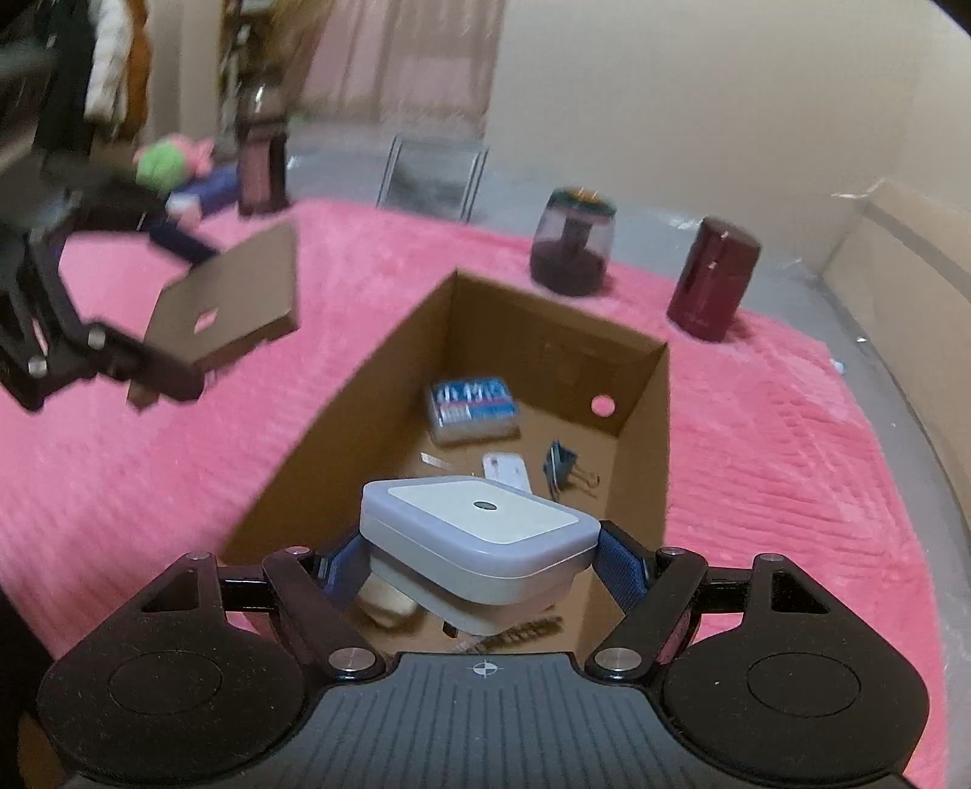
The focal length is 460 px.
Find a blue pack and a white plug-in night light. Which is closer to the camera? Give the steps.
Blue pack: at (474, 410), depth ≈ 41.9 cm
White plug-in night light: at (480, 538), depth ≈ 10.8 cm
Compare the depths: 10.8 < 41.9
Closer to the camera: white plug-in night light
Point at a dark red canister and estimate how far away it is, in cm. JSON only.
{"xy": [713, 277], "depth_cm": 61.3}
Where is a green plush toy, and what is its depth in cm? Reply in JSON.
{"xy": [167, 164], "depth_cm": 71.1}
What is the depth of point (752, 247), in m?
0.564
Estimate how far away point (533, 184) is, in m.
1.180
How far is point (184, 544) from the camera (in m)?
0.304
